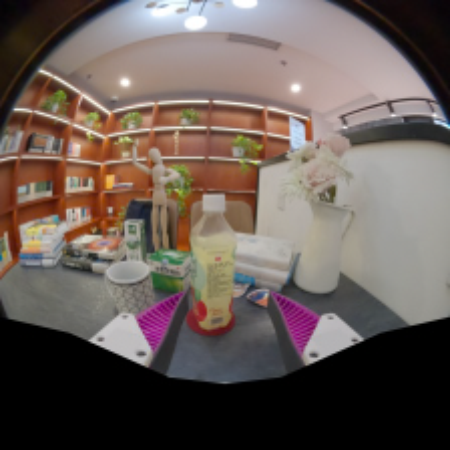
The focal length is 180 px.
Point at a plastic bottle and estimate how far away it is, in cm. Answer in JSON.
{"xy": [213, 242], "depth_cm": 19.5}
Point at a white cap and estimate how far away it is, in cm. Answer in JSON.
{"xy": [211, 201], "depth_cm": 19.9}
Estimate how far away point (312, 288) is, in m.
0.353
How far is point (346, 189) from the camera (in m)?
0.442
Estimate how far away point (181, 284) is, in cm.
35.1
